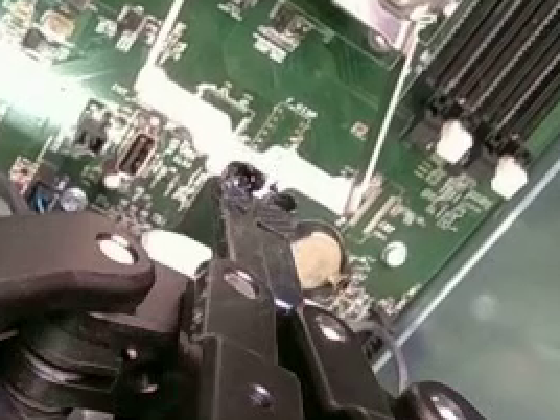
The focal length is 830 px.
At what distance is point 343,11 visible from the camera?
0.756ft

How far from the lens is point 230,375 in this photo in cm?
9.6

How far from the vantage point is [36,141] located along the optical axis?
0.234 metres

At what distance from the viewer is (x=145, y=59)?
0.228m

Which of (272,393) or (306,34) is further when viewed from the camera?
(306,34)

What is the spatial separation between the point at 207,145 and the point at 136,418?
84mm

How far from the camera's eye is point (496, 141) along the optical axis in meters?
0.239

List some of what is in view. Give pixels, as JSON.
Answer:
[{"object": "cpu cover", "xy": [199, 101]}]

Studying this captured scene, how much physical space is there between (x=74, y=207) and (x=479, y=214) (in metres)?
0.124

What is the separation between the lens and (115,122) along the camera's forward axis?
0.234 m

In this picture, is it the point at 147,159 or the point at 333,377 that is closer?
the point at 333,377

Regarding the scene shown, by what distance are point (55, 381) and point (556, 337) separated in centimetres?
14.7

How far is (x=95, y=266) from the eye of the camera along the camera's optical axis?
110 mm

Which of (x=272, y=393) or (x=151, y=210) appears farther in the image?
(x=151, y=210)

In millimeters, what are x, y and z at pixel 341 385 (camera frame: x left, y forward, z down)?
(-8, 116, 25)

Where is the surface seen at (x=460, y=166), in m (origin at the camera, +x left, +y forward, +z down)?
(-0.053, 0.256, -0.013)

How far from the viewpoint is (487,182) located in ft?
0.852
